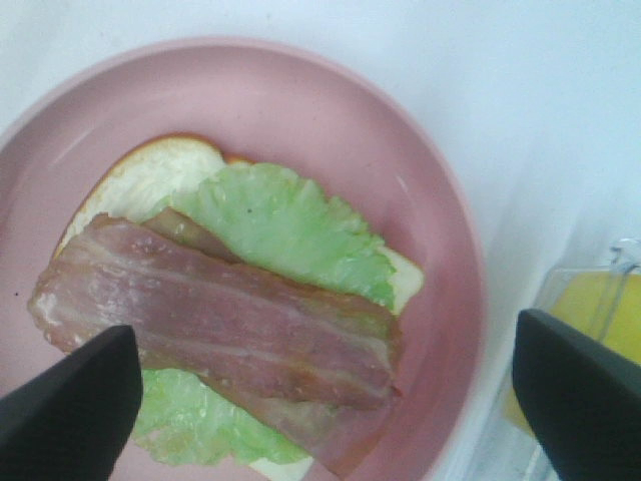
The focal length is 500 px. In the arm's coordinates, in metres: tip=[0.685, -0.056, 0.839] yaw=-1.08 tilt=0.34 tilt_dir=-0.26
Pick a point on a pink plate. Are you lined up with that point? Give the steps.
Pink plate: at (270, 102)
Spot straight below the gripper: (273, 284)
Error right in the image: about 0.005 m
Error up in the image: about 0.071 m
Image right, in the arm's axes = (cos(yaw), sin(yaw)) = (cos(-1.08), sin(-1.08)) = (0.471, -0.882)
Image up, in the arm's axes = (-sin(yaw), cos(yaw)) = (0.882, 0.471)
Move = error right * image right + error up * image up = 0.005 * (0.471, -0.882) + 0.071 * (0.882, 0.471) = (0.065, 0.029) m
New position = tip + move = (0.685, -0.056) + (0.065, 0.029) = (0.750, -0.027) m
Distance to move = sqrt(0.065^2 + 0.029^2) = 0.071 m
Lined up (within 0.02 m)? 0.071 >= 0.02, so no
